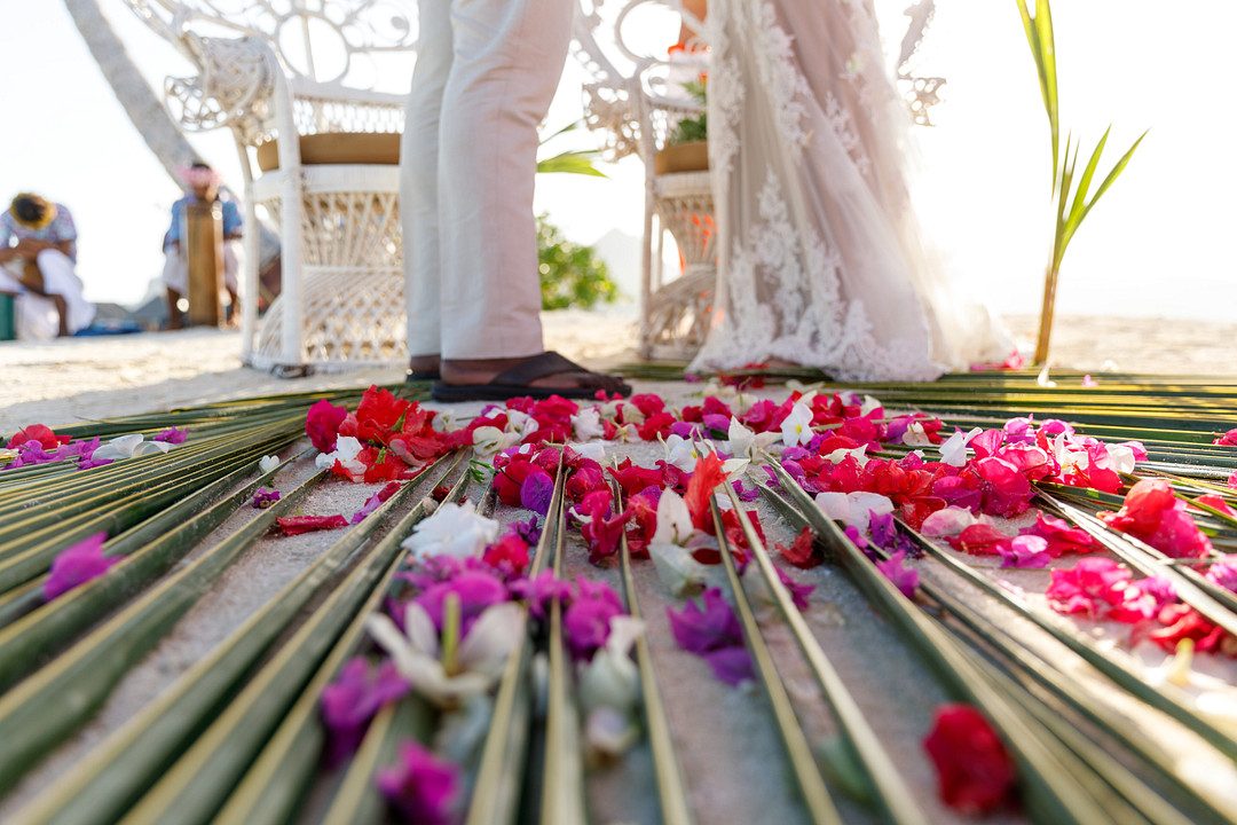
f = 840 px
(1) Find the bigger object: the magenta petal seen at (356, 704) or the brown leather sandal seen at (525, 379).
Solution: the brown leather sandal
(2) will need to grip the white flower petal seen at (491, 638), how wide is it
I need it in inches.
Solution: 0.8 in
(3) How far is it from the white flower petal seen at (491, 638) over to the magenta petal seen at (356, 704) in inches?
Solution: 2.5 in
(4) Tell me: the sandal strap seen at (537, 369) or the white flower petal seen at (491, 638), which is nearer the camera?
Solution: the white flower petal
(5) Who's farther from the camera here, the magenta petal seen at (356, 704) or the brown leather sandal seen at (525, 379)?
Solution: the brown leather sandal
